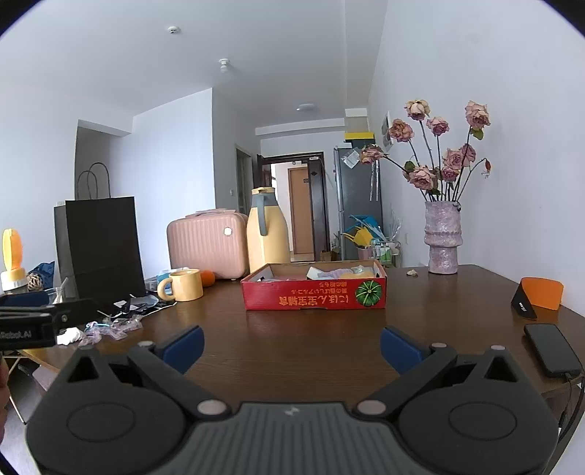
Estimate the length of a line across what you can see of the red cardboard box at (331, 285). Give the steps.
Actual size ≈ 32.4 cm
Opposite edges: (242, 289), (385, 283)
Size in the image = √((385 - 242)² + (289 - 283)²) = 143 px
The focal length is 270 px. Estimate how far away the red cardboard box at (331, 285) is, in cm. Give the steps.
Distance = focal length × actual size / size in the image = 270 × 32.4 / 143 = 61.2 cm
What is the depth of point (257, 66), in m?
2.498
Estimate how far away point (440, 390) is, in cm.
6.2
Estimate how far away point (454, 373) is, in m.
0.081
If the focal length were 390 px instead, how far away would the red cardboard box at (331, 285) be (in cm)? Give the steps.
Distance = focal length × actual size / size in the image = 390 × 32.4 / 143 = 88.4 cm
